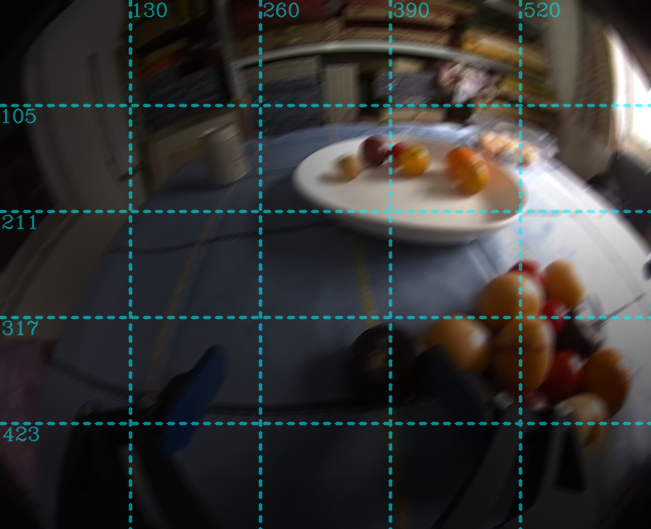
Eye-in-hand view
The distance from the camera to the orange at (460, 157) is 24.9 centimetres.
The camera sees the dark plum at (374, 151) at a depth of 29.2 centimetres.
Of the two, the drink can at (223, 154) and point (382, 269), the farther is the drink can at (223, 154).
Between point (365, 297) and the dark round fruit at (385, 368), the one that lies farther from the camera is point (365, 297).
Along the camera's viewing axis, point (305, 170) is 26.6 centimetres out.
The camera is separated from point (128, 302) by 18.8 centimetres.
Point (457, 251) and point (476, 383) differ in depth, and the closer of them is point (476, 383).
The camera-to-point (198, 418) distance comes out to 7.7 centimetres.
